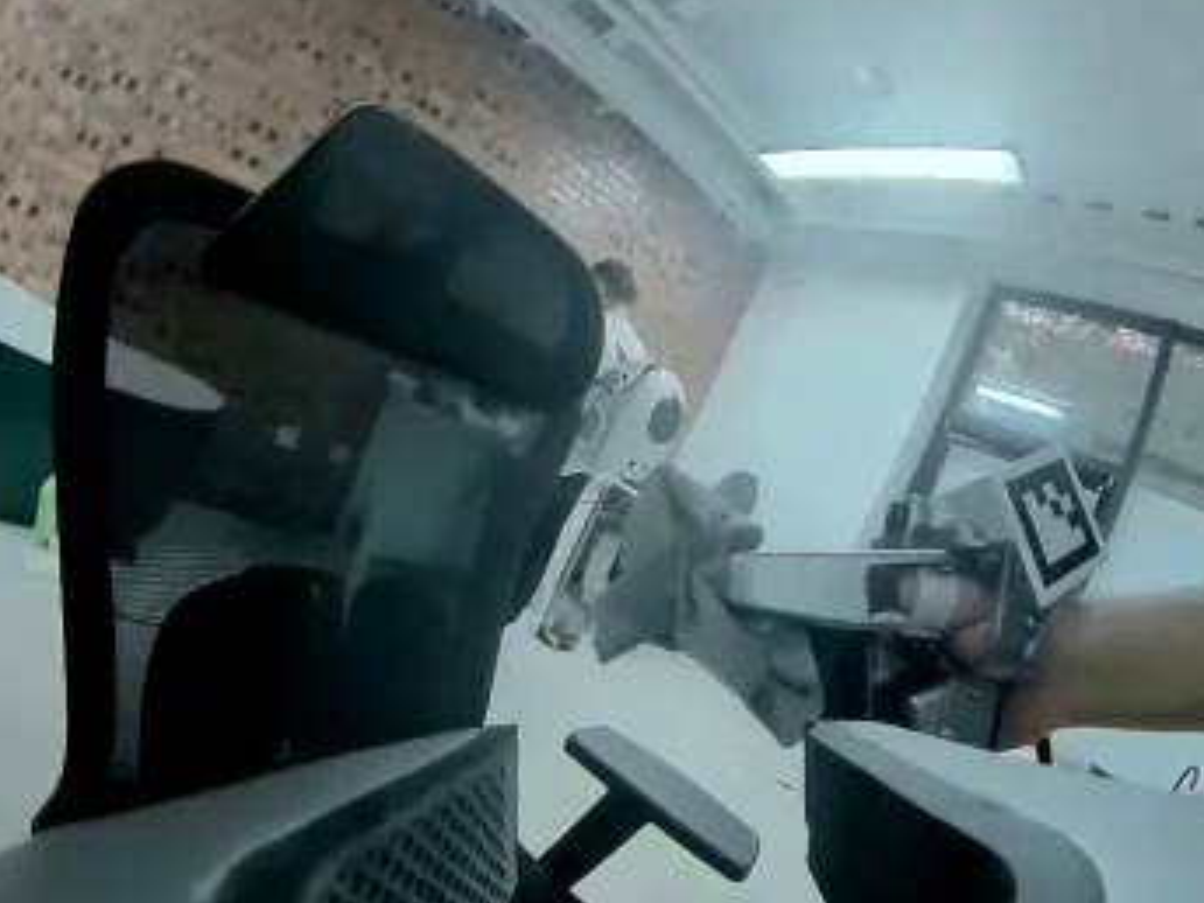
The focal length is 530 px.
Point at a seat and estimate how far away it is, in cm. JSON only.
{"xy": [320, 390], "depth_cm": 37.8}
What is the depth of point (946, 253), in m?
2.64
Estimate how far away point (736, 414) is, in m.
3.26
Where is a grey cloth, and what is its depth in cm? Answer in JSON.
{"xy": [684, 533], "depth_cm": 21.4}
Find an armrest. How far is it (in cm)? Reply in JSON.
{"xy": [645, 789], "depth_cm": 51.4}
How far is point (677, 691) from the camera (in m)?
2.49
